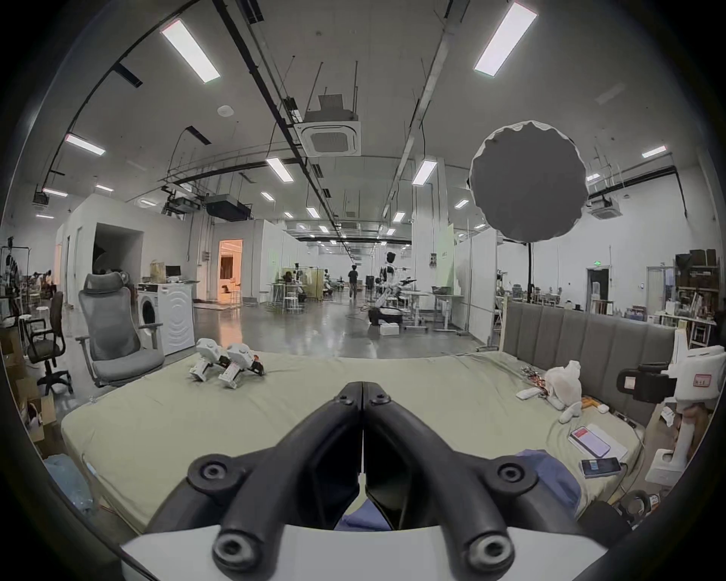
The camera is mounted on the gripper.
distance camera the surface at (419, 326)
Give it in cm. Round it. Close to 431 cm.
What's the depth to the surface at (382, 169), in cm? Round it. 661 cm or so.
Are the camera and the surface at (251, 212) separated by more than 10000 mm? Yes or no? no
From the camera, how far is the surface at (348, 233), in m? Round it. About 7.91 m from the camera.
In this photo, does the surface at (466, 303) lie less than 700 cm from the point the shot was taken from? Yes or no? yes
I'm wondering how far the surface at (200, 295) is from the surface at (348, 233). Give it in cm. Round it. 584 cm
